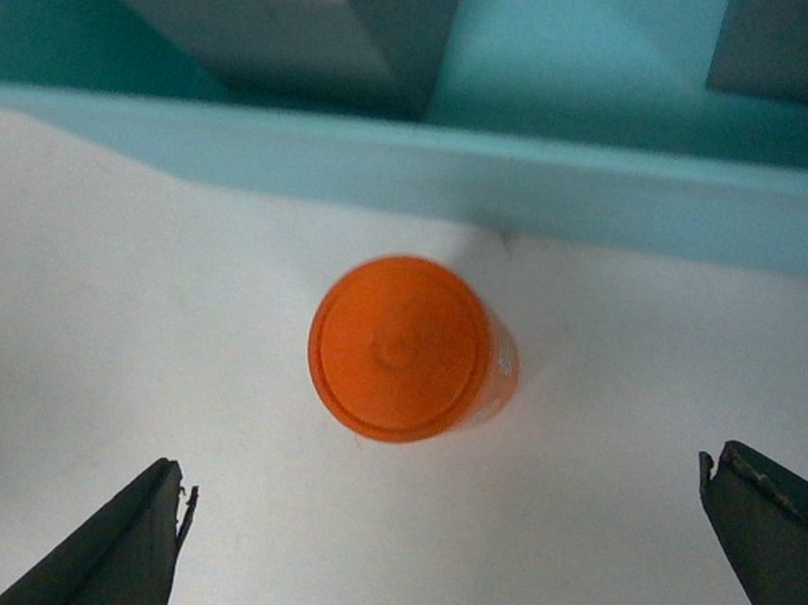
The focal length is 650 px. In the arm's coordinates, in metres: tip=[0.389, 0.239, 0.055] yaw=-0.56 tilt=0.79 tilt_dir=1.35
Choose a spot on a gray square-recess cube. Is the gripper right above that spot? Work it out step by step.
Gray square-recess cube: at (329, 8)
Spot straight below the gripper: (508, 460)
Error right in the image ≈ -0.034 m
Error up in the image ≈ 0.119 m
Image right, in the arm's axes = (cos(yaw), sin(yaw)) = (cos(-0.56), sin(-0.56)) = (0.847, -0.531)
Image up, in the arm's axes = (-sin(yaw), cos(yaw)) = (0.531, 0.847)
Move = error right · image right + error up · image up = -0.034 · (0.847, -0.531) + 0.119 · (0.531, 0.847) = (0.034, 0.119) m
Goal = tip + move = (0.389, 0.239) + (0.034, 0.119) = (0.423, 0.358) m
Distance to move = √(0.034² + 0.119²) = 0.124 m
Lined up (within 0.02 m)? 0.124 ≥ 0.02, so no
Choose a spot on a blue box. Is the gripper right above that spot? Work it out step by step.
Blue box: at (573, 123)
Spot straight below the gripper: (508, 460)
Error right in the image ≈ 0.027 m
Error up in the image ≈ 0.117 m
Image right, in the arm's axes = (cos(yaw), sin(yaw)) = (cos(-0.56), sin(-0.56)) = (0.847, -0.531)
Image up, in the arm's axes = (-sin(yaw), cos(yaw)) = (0.531, 0.847)
Move = error right · image right + error up · image up = 0.027 · (0.847, -0.531) + 0.117 · (0.531, 0.847) = (0.085, 0.085) m
Goal = tip + move = (0.389, 0.239) + (0.085, 0.085) = (0.474, 0.324) m
Distance to move = √(0.085² + 0.085²) = 0.120 m
Lined up (within 0.02 m)? 0.120 ≥ 0.02, so no
